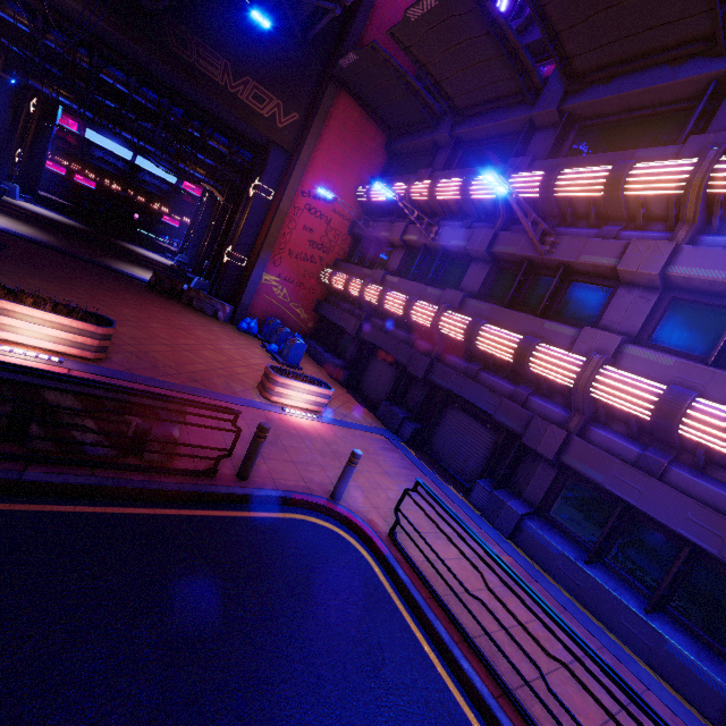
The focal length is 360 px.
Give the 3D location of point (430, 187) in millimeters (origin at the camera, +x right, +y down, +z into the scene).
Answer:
(2658, -6903, 14297)

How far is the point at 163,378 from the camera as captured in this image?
29.1 feet

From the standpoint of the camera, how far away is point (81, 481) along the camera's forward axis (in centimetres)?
477

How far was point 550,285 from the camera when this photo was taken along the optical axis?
10.7m

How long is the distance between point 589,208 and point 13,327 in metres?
13.5

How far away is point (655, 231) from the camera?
865cm

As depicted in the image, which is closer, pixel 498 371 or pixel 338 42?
pixel 498 371

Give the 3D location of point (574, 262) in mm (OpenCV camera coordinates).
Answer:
(5605, -2660, 9617)

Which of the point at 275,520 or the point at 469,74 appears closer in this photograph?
the point at 275,520

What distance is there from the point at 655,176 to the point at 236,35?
1811 cm

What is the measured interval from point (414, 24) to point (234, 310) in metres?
13.7

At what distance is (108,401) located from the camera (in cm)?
529

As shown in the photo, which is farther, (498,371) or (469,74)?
(469,74)

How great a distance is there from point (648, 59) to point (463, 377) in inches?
370

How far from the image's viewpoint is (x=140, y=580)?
408cm

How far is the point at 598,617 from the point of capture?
7.20m

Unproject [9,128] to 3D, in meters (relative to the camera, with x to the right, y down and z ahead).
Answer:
(-24.93, -16.53, 25.61)

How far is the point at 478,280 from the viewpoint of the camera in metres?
12.5

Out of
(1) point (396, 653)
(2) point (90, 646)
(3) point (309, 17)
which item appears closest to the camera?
(2) point (90, 646)

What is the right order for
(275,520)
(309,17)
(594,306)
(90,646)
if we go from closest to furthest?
(90,646)
(275,520)
(594,306)
(309,17)

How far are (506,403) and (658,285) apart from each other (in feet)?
14.2

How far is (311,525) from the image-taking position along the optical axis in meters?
6.35

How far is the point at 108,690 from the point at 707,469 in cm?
953
